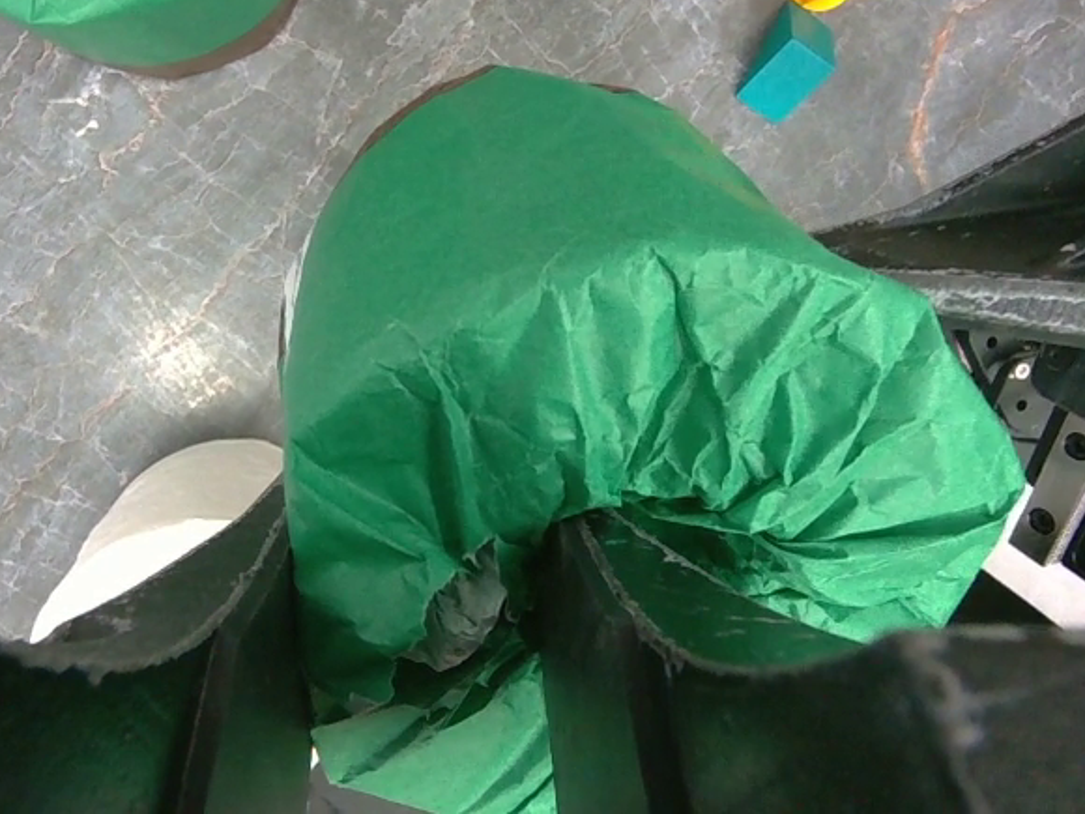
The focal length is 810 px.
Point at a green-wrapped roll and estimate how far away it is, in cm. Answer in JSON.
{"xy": [584, 337], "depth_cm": 9.4}
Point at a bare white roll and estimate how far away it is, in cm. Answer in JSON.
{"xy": [184, 500], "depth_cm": 28.6}
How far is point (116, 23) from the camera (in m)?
0.236
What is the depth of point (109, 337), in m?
0.347
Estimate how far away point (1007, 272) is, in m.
0.115
